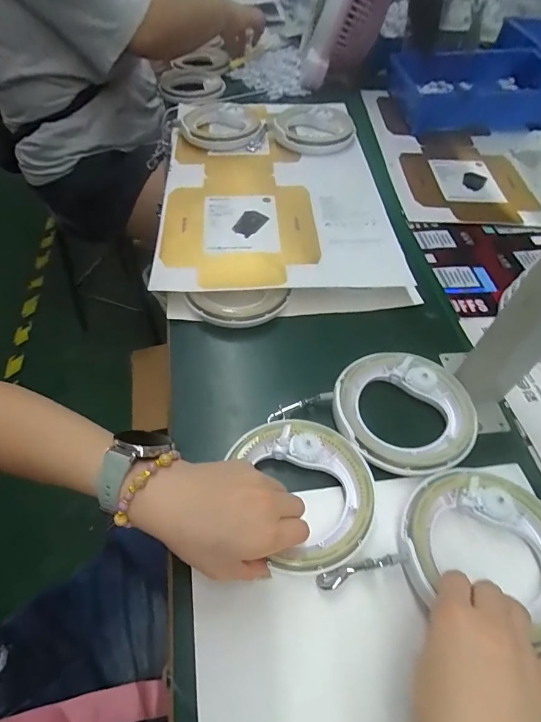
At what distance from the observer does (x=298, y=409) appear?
41.5cm

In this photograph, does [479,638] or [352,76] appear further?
[352,76]

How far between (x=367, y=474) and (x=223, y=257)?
317 millimetres

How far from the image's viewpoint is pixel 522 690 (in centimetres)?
20.9

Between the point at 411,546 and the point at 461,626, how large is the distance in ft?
0.247

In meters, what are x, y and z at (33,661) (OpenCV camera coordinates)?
(-0.237, 0.302, 0.370)

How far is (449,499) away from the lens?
1.113 feet

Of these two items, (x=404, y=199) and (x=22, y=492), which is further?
(x=22, y=492)

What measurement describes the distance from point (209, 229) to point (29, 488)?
93.4cm

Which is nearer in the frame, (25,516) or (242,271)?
(242,271)

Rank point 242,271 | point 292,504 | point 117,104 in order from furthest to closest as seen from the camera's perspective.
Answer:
point 117,104 > point 242,271 > point 292,504

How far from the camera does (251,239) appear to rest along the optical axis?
540 millimetres

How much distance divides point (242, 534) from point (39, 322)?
1549 mm

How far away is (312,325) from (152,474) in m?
0.289

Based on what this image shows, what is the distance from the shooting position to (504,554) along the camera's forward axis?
12.72 inches

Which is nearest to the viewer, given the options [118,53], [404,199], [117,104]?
[404,199]

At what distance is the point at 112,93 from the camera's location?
85.5 centimetres

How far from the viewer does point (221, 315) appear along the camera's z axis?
0.470m

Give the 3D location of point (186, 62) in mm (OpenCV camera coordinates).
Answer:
(-179, -620, 894)

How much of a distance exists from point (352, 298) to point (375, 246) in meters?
0.092

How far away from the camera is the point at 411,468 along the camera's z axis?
357mm

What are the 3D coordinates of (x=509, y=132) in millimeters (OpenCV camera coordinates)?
(444, -420, 812)

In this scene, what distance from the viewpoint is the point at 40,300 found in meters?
1.559
